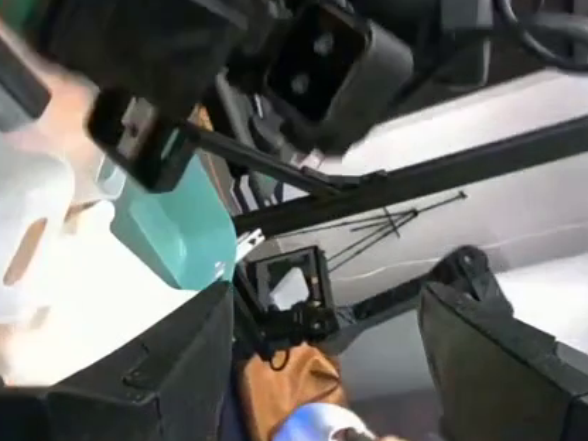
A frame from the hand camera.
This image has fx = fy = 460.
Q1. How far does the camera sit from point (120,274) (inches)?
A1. Around 15.4 in.

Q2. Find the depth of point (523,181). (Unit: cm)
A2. Around 265.9 cm.

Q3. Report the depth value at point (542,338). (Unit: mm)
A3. Around 74 mm.

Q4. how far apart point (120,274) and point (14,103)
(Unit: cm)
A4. Around 15.7 cm.

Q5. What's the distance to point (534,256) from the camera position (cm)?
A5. Around 276.1 cm.

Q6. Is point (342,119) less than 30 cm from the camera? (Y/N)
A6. Y.

